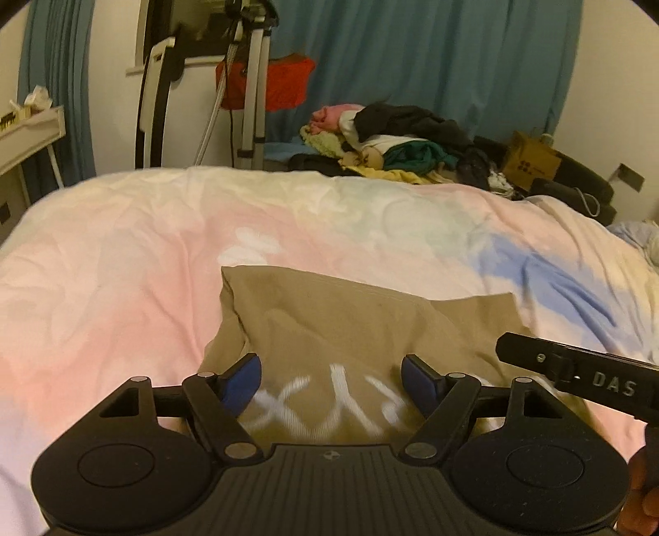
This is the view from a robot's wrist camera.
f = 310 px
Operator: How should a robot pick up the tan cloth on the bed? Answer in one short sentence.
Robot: Pinch a raised fold or edge of the cloth and lift it slowly, without catching the bedding underneath.
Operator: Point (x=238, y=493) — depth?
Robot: 0.047 m
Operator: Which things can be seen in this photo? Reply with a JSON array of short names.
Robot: ["bed", "pastel bedding", "tan cloth with white markings", "black gripper", "pile of clothes", "blue curtains", "red fabric item", "metal-framed equipment", "white table", "cardboard box", "hand"]
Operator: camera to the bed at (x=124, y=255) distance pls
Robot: 0.246 m
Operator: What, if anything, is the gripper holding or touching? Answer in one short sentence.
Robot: It doesn't appear to be gripping anything, though its open fingers are in front of a tan cloth, and whether they touch it isn't clear.
